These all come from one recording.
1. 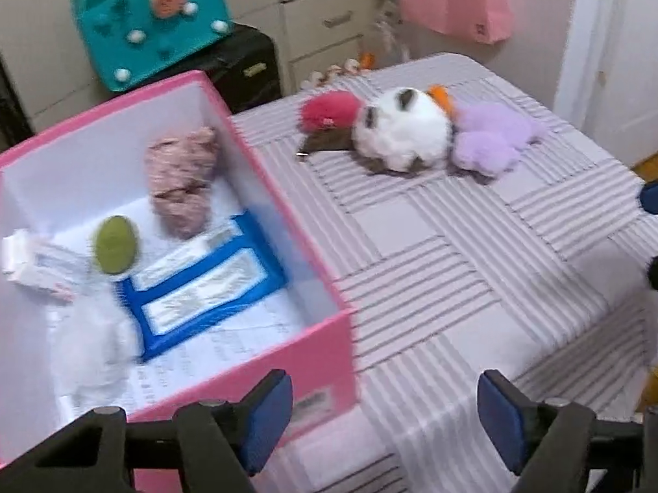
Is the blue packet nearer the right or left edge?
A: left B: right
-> A: left
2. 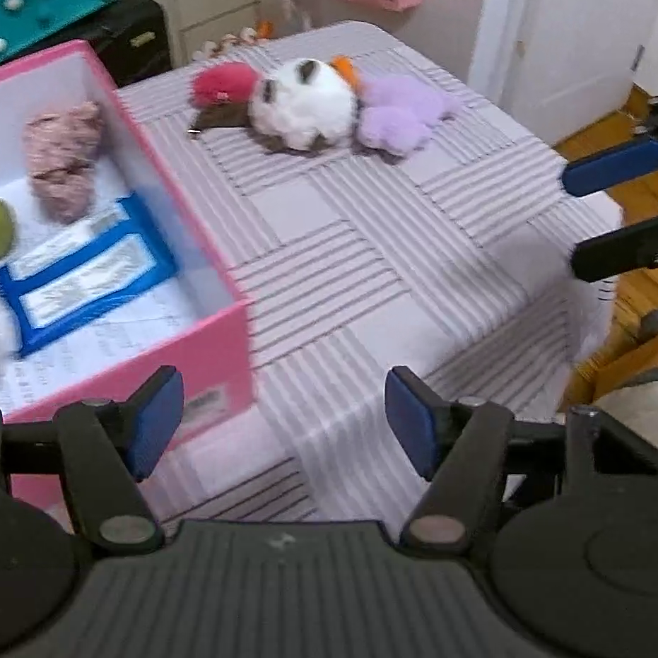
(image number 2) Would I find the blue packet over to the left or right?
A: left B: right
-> A: left
